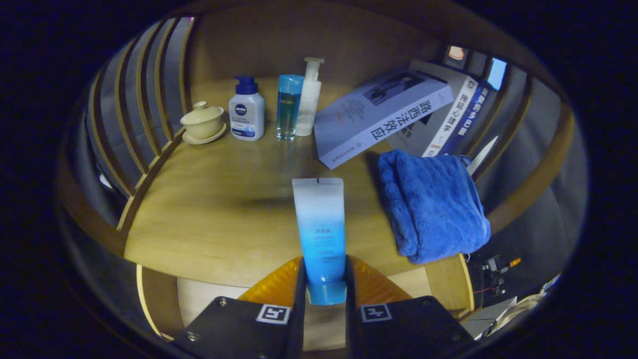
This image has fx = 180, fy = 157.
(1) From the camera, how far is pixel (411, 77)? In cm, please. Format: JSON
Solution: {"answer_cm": 24.8}
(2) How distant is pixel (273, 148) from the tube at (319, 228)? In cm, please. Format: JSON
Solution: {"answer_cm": 23.4}
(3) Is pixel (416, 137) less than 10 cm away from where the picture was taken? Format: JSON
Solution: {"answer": false}
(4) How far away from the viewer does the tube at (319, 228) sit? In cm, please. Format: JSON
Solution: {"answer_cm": 11.8}
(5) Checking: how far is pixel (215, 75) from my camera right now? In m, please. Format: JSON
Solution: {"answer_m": 0.259}
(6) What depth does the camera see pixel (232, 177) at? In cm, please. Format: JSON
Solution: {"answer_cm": 24.6}
